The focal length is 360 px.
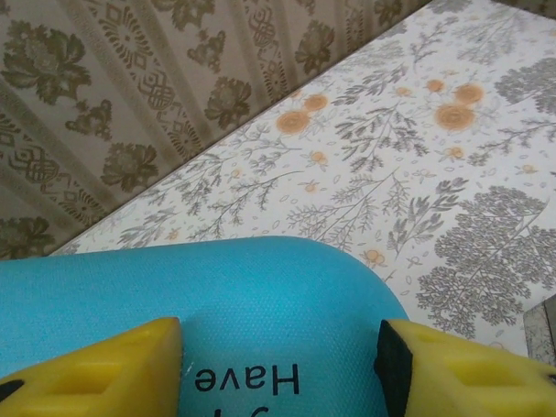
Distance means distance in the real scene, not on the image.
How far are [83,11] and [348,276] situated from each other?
12.73 inches

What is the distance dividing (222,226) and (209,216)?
21mm

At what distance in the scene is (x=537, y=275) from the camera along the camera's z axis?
285mm

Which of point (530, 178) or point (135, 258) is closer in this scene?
point (135, 258)

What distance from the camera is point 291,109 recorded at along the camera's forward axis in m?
0.447

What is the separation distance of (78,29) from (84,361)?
12.70 inches

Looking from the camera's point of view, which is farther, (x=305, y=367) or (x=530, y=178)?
(x=530, y=178)

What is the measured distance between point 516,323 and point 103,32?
0.418 meters

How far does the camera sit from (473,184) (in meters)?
0.341

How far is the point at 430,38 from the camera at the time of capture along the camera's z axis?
474mm

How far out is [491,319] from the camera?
0.274 meters

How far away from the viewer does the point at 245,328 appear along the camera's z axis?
0.300ft

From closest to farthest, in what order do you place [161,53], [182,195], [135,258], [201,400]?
[201,400] < [135,258] < [161,53] < [182,195]

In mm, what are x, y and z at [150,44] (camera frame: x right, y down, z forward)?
(-124, -159, 344)

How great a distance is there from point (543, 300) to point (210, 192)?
0.321 metres

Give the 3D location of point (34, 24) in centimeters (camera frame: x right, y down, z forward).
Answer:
(-19.5, -14.7, 28.2)

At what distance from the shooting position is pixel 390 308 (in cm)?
10.7

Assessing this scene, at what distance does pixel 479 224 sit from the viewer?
1.045 feet

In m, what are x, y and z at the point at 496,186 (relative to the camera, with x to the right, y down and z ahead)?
(0.207, -0.021, 0.335)

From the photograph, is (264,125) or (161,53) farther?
(264,125)

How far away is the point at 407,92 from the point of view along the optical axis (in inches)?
16.78

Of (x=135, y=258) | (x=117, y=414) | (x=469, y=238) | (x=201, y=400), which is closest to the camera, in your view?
(x=117, y=414)
